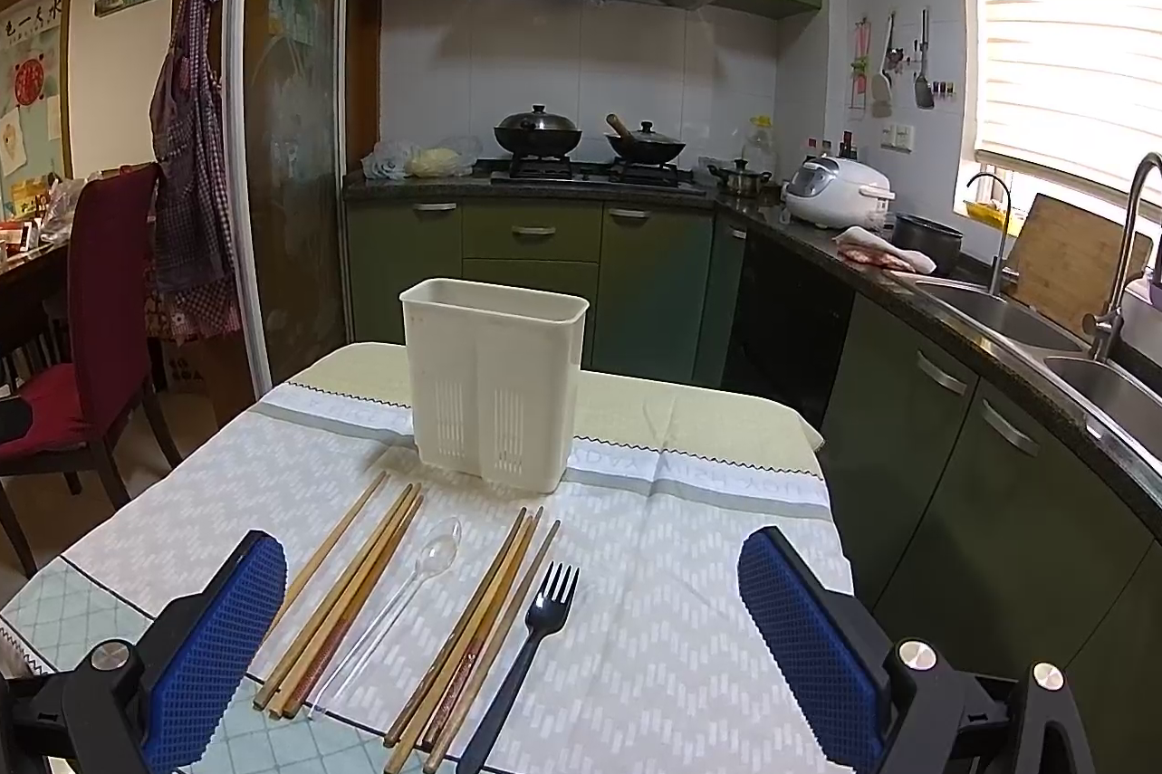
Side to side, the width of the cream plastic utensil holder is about 13.7 cm.
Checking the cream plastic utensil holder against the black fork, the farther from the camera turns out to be the cream plastic utensil holder.
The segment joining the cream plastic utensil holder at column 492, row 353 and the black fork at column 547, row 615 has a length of 19.5 cm.
